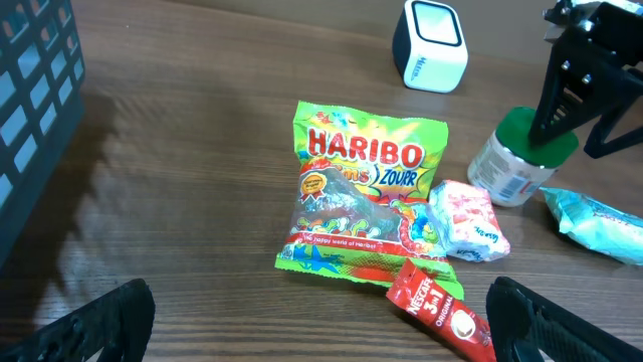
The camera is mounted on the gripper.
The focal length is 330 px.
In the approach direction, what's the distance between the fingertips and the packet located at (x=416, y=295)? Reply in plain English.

The forward distance from the fingertips along the tool axis to the packet located at (x=416, y=295) is 9.8 centimeters.

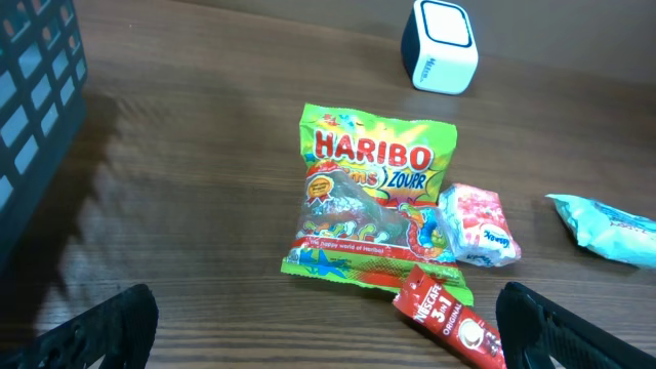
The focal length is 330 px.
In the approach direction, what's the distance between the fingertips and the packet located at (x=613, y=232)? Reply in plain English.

The forward distance from the fingertips along the tool axis to the packet located at (x=613, y=232) is 17.6 centimeters.

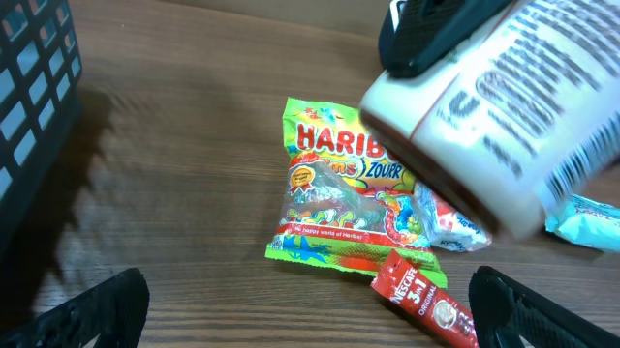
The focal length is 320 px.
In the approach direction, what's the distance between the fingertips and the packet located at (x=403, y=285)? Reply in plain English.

The forward distance from the fingertips along the tool axis to the packet located at (x=403, y=285) is 9.7 centimeters.

